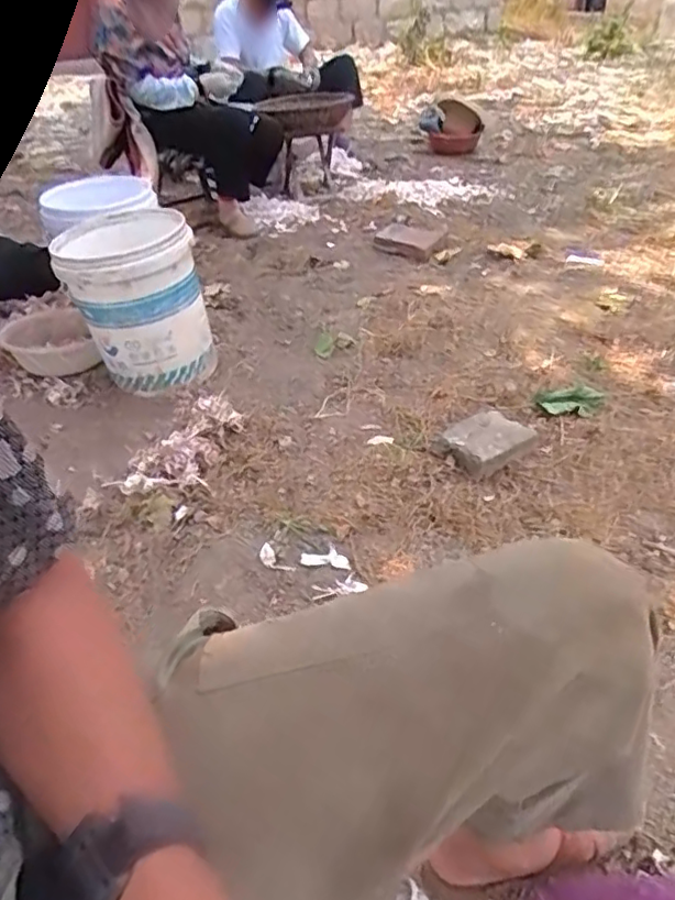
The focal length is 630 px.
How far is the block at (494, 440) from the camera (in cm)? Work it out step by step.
Opposite edges: (466, 473), (530, 427)
Actual size ≈ 15.7 cm
Size in pixels = √((530 - 466)² + (473 - 427)²) = 79 px
Distance from the camera = focal length × actual size / size in pixels = 630 × 15.7 / 79 = 125.2 cm
